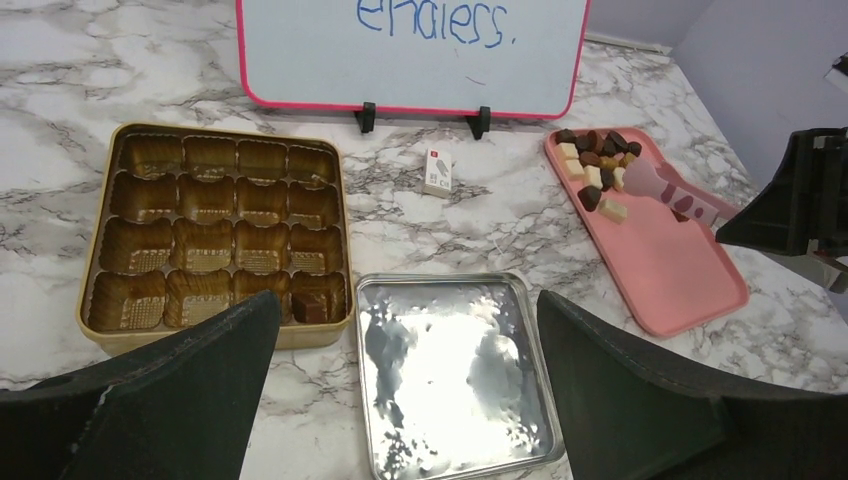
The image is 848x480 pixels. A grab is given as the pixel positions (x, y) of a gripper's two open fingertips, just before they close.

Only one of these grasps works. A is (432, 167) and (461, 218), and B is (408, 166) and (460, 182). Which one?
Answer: B

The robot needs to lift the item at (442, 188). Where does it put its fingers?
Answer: [[413, 170], [455, 180]]

